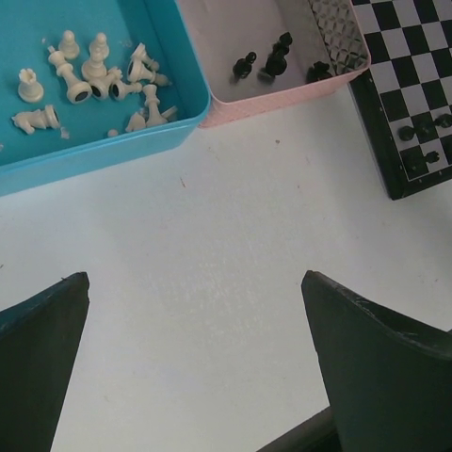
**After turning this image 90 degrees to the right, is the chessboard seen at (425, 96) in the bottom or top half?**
bottom

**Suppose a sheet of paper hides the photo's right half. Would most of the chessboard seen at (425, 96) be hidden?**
yes

